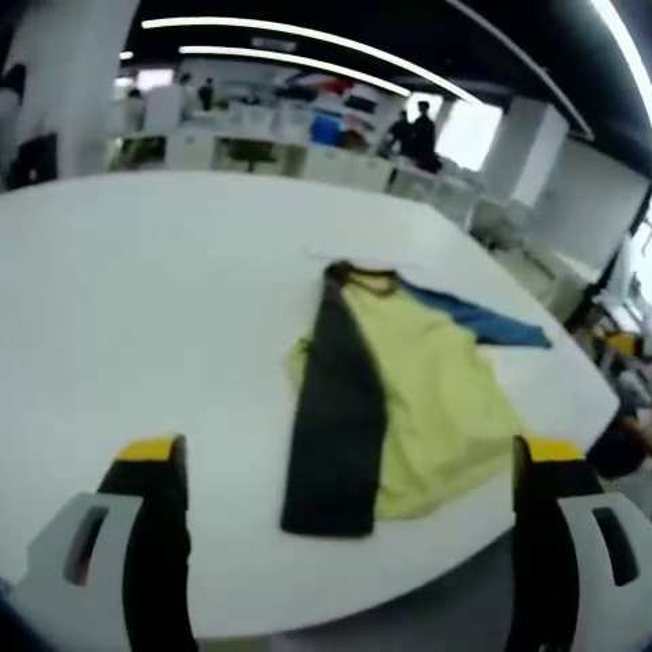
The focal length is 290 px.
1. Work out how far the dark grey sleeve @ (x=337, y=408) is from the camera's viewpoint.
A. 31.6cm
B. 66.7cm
A
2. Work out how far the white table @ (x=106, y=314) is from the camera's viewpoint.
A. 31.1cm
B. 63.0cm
A
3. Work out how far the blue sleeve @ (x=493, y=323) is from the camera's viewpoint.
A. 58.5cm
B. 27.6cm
A
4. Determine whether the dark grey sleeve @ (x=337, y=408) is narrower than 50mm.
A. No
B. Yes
A
